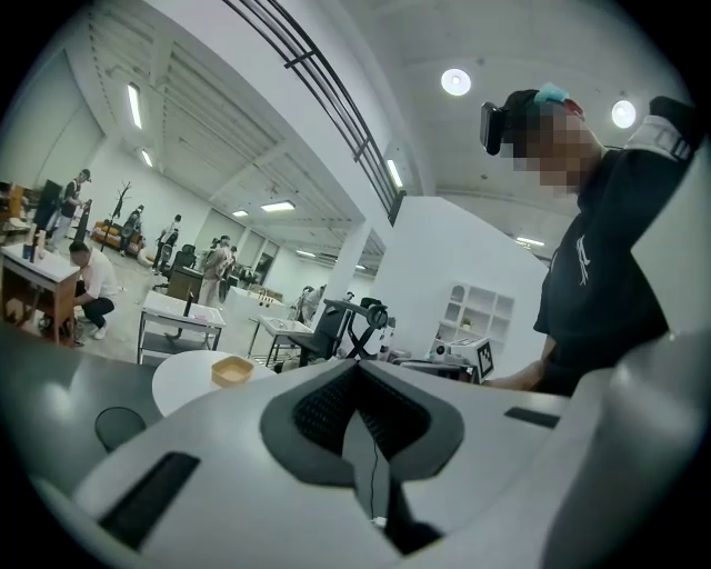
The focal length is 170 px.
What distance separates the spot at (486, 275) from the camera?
2.24 metres
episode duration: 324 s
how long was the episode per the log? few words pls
324 seconds
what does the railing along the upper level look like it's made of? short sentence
It looks like it's made of dark-painted metal.
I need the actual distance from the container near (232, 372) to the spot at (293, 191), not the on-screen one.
3.22 metres
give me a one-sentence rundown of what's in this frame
A fisheye view of a bright, white-walled workspace with several people, tables and chairs, a person in a black t-shirt with a device on their head close by on the right, and pale and dark robot or gripper parts in the foreground.
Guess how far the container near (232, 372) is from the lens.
0.52 metres
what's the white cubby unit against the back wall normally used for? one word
Storage
